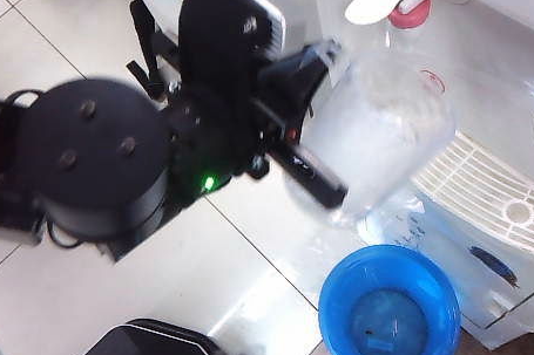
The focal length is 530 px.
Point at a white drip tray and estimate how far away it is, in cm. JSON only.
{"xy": [466, 178], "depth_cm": 45.9}
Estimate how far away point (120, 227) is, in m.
0.248
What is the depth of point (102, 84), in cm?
23.6
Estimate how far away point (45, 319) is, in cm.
114.4
